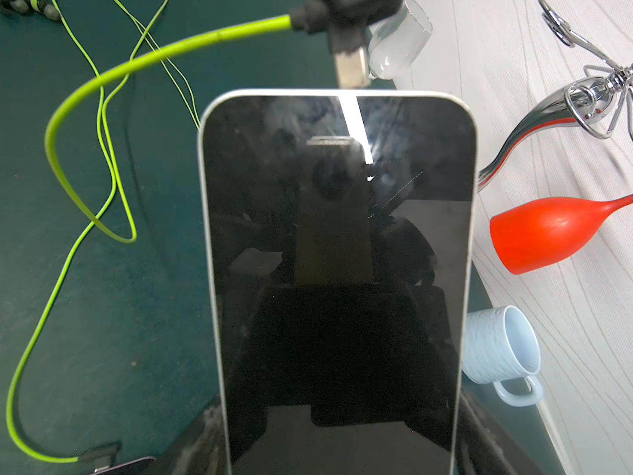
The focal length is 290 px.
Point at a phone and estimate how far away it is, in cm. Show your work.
Pixel: (323, 301)
Opposite edges: (212, 299), (465, 298)
Size in the image = sqrt((465 - 212)^2 + (299 - 298)^2) = 253 px
Real size ≈ 8.2 cm
Distance = focal length * real size / size in the image = 290 * 8.2 / 253 = 9.4 cm
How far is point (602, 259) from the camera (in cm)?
45.1
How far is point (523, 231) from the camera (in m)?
0.35
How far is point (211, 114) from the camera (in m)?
0.09
